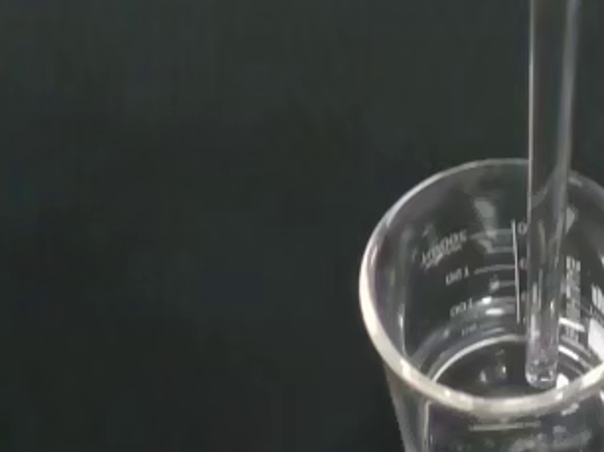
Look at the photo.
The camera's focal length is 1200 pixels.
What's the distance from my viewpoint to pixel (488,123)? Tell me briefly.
Roughly 42.5cm.
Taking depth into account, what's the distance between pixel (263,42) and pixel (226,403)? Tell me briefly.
Roughly 15.2cm in a straight line.
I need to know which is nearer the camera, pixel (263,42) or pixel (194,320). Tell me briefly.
Pixel (194,320) is the nearer one.
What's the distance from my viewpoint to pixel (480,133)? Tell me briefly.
Roughly 42.2cm from the viewpoint.
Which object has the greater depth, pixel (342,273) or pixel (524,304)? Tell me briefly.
The more distant is pixel (342,273).
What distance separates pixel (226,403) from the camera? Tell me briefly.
It's about 37.9cm away.
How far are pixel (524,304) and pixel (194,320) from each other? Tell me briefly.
Around 11.4cm.
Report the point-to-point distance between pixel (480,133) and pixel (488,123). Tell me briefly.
Best guess: 0.6cm.
